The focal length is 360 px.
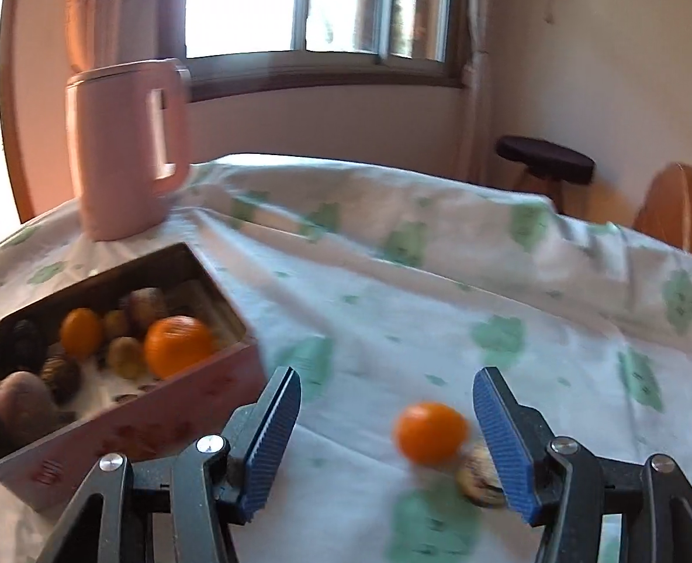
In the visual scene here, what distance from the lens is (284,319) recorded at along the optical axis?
0.272 m

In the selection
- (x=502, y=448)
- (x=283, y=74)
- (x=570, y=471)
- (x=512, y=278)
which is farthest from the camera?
(x=283, y=74)

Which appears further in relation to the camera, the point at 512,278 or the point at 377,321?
the point at 512,278

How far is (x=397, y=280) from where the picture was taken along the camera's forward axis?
12.29 inches

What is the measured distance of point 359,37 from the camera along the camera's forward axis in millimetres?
1464

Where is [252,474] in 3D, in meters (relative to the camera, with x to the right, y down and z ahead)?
(-0.022, 0.043, 0.070)

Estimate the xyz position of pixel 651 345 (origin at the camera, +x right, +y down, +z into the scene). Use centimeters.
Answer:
(26.8, 5.8, 22.9)

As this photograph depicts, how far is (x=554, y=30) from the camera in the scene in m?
1.584

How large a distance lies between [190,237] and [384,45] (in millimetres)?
1653

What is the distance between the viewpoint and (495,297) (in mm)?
289

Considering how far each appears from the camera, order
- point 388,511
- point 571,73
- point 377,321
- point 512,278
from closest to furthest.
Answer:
point 388,511
point 377,321
point 512,278
point 571,73

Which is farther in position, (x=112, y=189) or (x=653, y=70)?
(x=653, y=70)

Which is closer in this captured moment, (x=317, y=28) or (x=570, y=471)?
(x=570, y=471)

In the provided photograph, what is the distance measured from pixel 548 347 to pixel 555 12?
2.465 m

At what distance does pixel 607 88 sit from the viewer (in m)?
1.514

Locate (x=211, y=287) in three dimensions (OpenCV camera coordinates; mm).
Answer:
(-106, 5, 267)

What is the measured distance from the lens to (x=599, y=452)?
0.520ft

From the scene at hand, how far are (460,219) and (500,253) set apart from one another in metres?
0.051

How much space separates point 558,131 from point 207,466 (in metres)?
2.493

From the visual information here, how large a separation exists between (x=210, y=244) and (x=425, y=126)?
72.50 inches

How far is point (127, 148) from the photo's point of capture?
35.3cm

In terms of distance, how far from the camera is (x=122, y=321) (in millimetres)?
237

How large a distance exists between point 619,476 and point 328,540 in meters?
0.135
